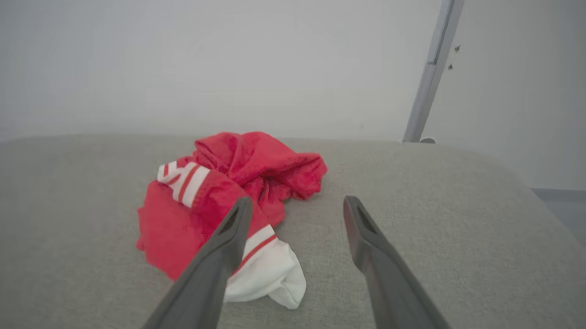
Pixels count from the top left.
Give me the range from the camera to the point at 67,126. approx. 62.2 cm
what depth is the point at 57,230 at approx. 25.1 cm
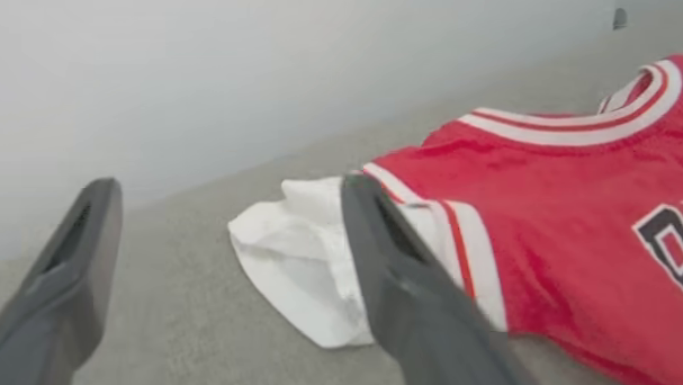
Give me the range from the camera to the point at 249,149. approx. 55.2 cm
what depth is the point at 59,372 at approx. 7.0 cm
